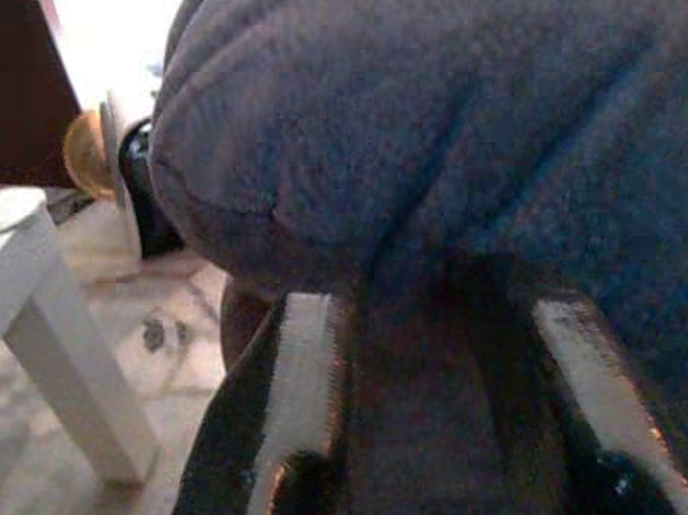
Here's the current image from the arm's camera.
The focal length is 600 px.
Is it more than 80 in from the camera to the point at 59,150?
no
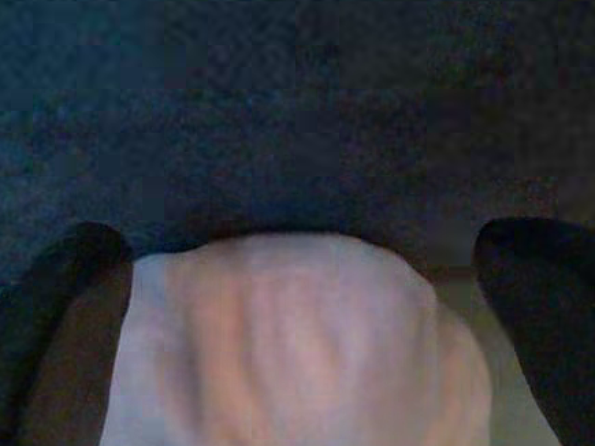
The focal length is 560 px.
Is it more than 2 in from the camera to the pillow at pixel 322,364?
yes
